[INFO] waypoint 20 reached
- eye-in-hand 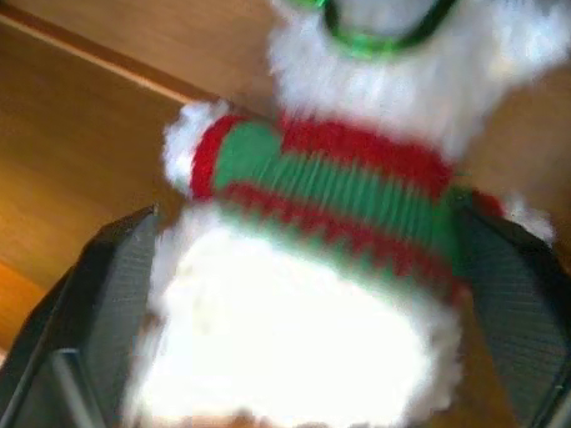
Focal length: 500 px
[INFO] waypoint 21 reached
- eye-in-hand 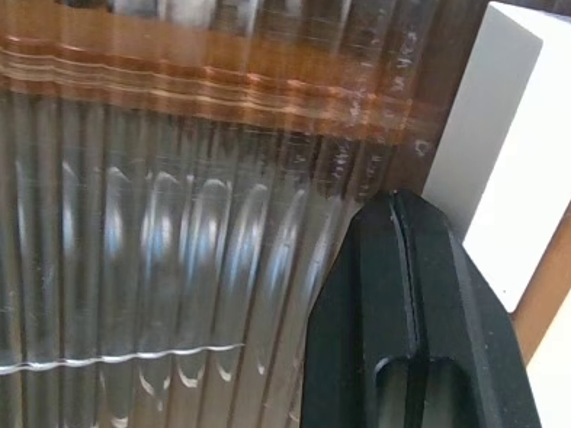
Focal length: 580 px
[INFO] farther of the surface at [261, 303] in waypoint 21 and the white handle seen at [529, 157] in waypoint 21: The surface at [261, 303] in waypoint 21
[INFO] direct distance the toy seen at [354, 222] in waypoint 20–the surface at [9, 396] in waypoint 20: 8 cm
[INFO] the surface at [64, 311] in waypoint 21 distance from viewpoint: 12 cm
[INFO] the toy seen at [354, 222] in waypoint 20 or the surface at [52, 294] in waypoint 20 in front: The surface at [52, 294] in waypoint 20
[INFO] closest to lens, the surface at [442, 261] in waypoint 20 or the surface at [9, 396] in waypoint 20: The surface at [9, 396] in waypoint 20
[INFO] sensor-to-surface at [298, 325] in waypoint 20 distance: 11 cm
